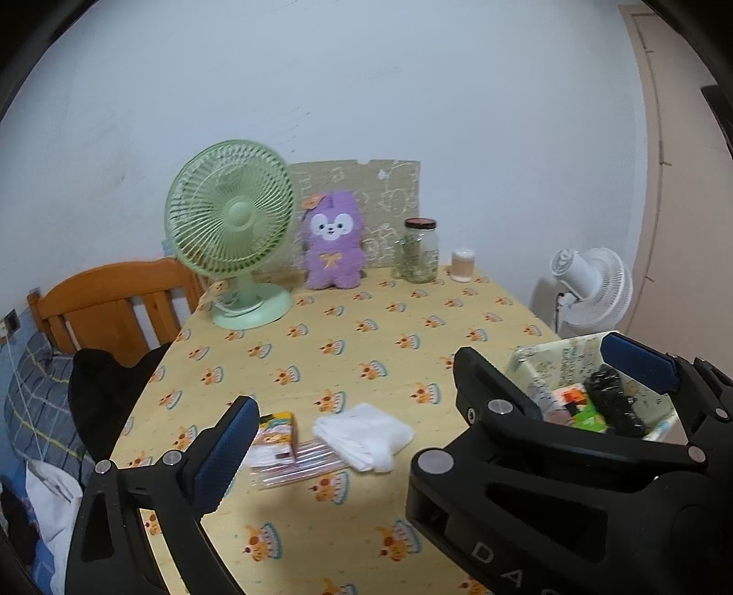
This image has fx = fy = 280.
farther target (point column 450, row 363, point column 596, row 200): point column 596, row 200
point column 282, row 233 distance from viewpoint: 446 mm
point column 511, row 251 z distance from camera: 758 mm
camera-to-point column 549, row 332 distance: 449 mm
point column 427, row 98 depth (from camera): 522 mm
